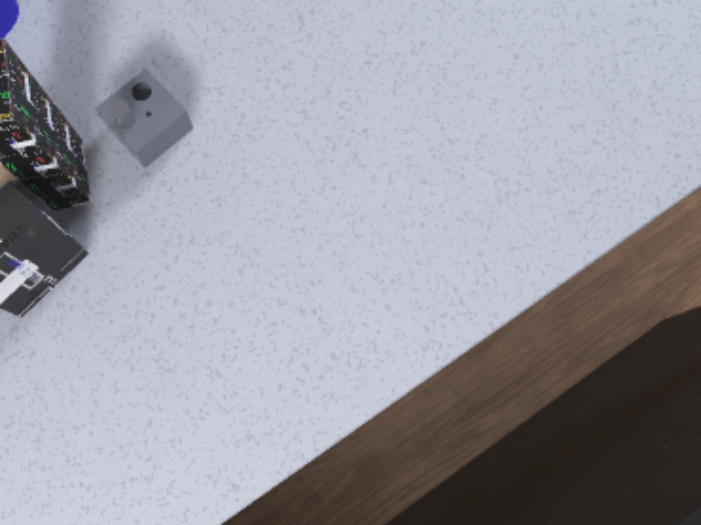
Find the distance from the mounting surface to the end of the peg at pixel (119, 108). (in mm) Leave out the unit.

27

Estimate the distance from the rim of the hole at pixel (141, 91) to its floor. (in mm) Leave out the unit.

12

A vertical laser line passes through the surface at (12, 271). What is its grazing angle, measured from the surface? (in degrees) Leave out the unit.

0

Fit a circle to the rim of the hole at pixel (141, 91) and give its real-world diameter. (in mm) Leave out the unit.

19

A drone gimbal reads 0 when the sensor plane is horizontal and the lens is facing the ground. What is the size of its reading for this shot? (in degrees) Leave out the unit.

13

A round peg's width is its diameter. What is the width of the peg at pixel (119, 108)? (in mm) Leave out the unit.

17

